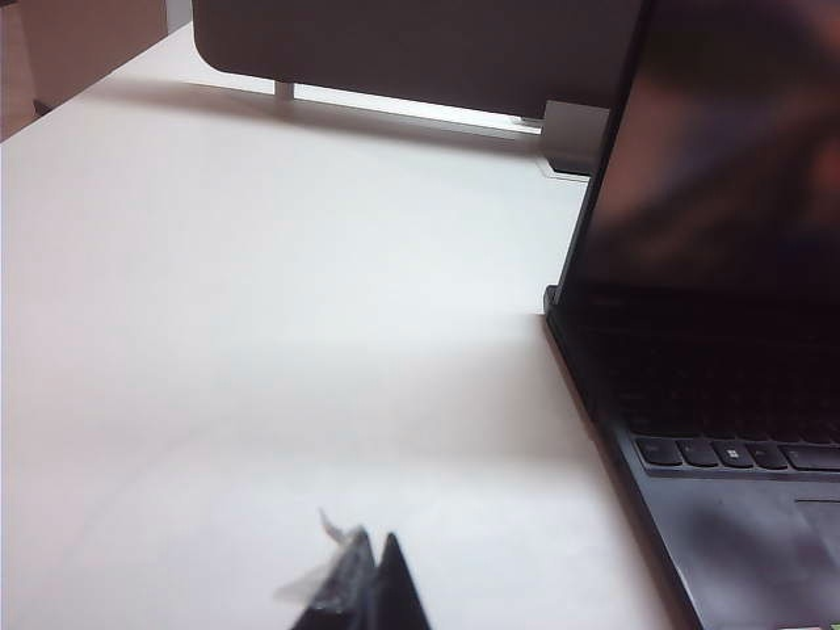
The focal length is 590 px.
Q: How far is the laptop at column 692, row 307 laterally from where the fingertips are? (in millimeters) A rough figure will do. Reply in plain English.
A: Best guess: 181mm to the right.
Q: If you want to line up with the touchpad, is it a left or a right move? Reply in plain English.
A: From what I can see, right.
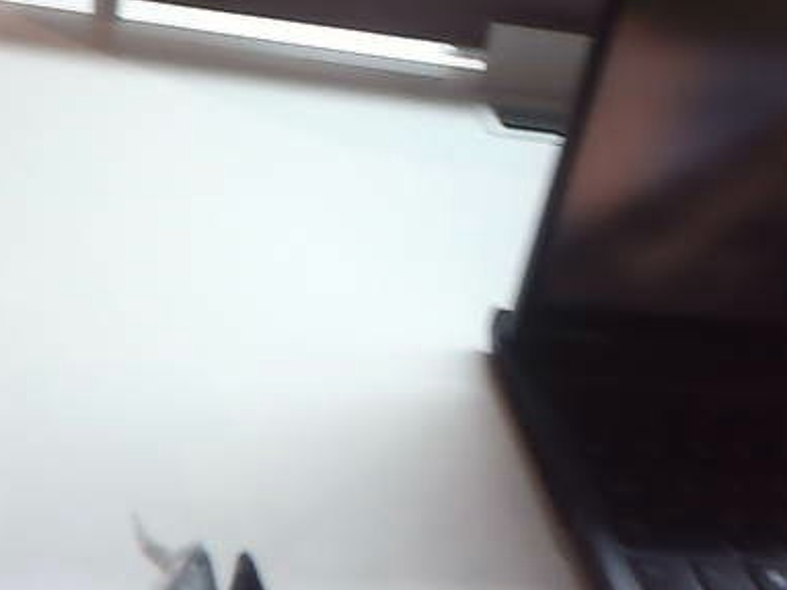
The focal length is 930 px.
Q: How far is the laptop laterally from where the fingertips are? (in millimeters) A rough figure will do. Reply in plain English.
A: Best guess: 190mm to the right.
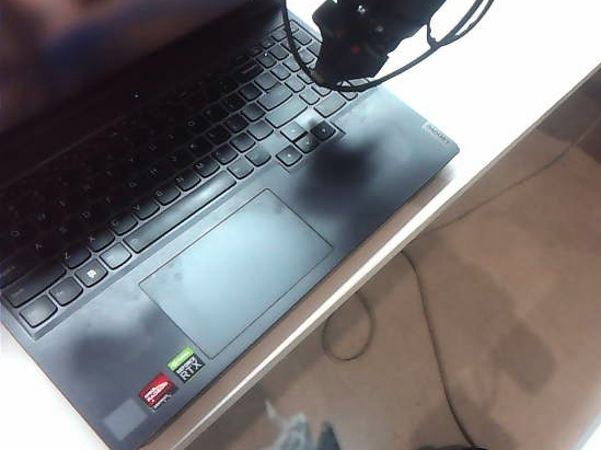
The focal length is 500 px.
Q: How far is the laptop laterally from where the fingertips are? (in millimeters) A rough figure will do. Reply in plain English.
A: Best guess: 129mm to the left.
